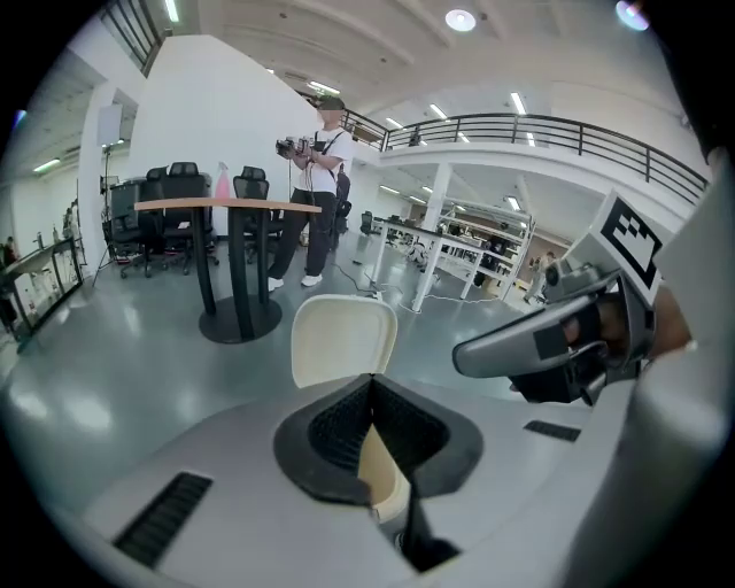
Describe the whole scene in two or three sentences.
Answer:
A wide, bright indoor workspace with a glossy floor is seen past a gripper in the foreground. Someone in a white shirt and dark cap stands beside a wood-topped table, with black office chairs behind it. White-framed tables stand to the right, below an upper level with a dark railing.
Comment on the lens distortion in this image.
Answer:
The image has strong fisheye distortion, with curved lines and dark corners.
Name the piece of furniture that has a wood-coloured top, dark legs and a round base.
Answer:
It is a table.
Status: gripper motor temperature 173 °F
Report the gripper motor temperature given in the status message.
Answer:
173 °F
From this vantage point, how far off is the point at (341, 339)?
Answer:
~0.30 m.
